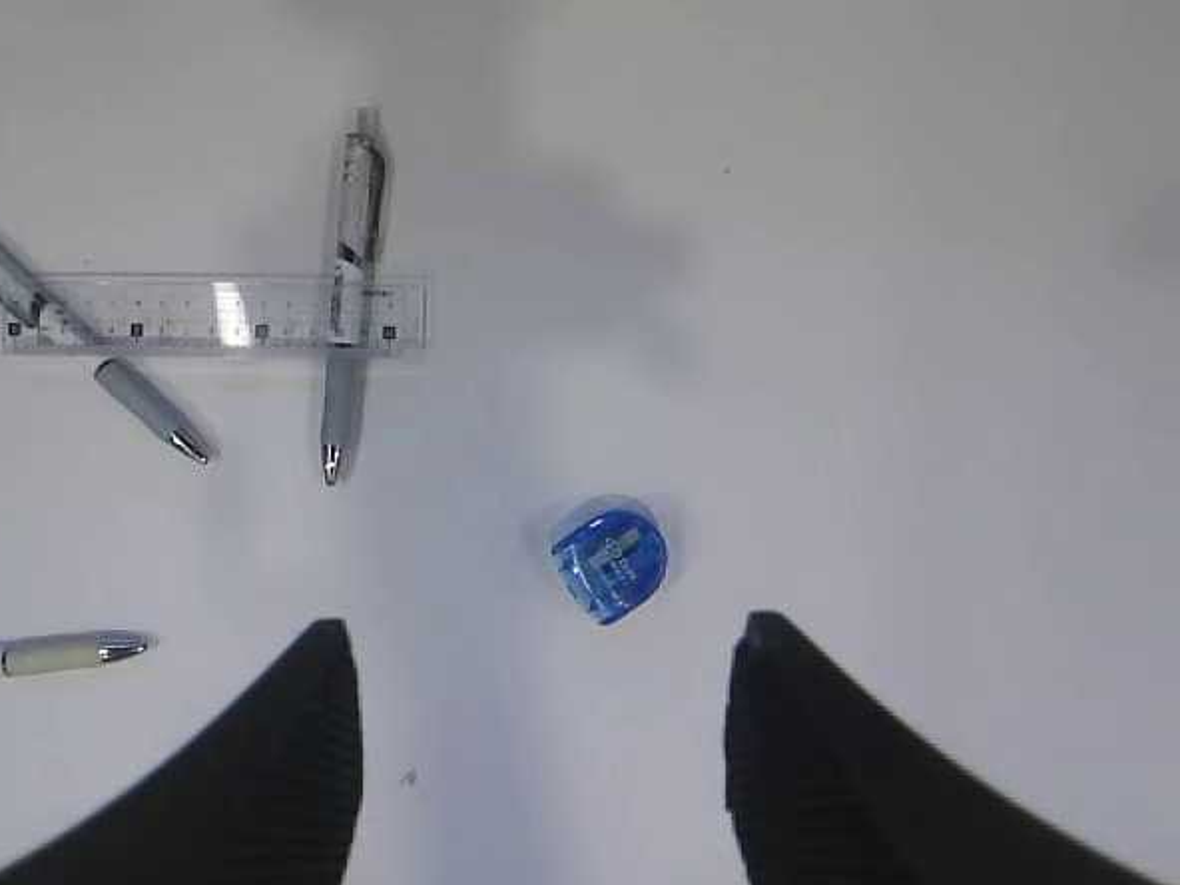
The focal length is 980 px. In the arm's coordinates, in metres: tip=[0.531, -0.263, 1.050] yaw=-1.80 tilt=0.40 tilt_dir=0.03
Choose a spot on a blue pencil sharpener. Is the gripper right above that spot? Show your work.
Blue pencil sharpener: pixel (610, 561)
Going straight down, the gripper lands at: (595, 474)
Gap right in the picture: about 0.006 m
Gap up in the picture: about -0.030 m
Picture right, in the arm's axes = (cos(yaw), sin(yaw)) = (cos(-1.80), sin(-1.80)) = (-0.227, -0.974)
Picture up, in the arm's axes = (-sin(yaw), cos(yaw)) = (0.974, -0.227)
Move = gap right * picture right + gap up * picture up = 0.006 * (-0.227, -0.974) + (-0.030) * (0.974, -0.227) = (-0.031, 0.001) m
Target = tip + move = (0.531, -0.263) + (-0.031, 0.001) = (0.500, -0.262) m
Length of the move = sqrt((-0.031)^2 + 0.001^2) = 0.031 m
Lined up (within 0.02 m)? 0.031 >= 0.02, so no
